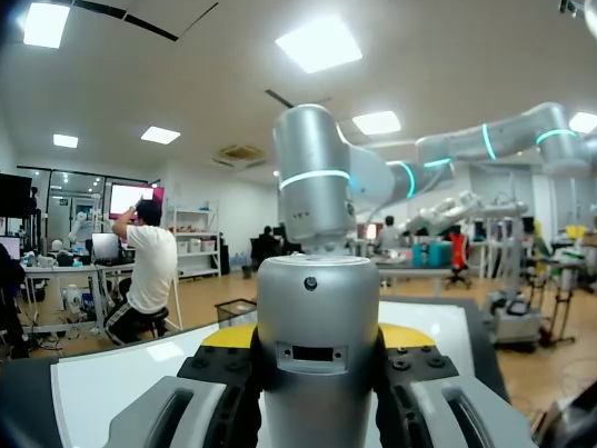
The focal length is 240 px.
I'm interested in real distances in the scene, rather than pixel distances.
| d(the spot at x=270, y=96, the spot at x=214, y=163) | 299 cm |
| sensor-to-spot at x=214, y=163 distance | 504 cm |
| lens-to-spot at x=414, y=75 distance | 191 cm |
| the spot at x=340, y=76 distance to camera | 213 cm |
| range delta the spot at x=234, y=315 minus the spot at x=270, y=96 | -213 cm |
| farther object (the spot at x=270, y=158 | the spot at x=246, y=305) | the spot at x=270, y=158 |
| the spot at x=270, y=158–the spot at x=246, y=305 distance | 472 cm |
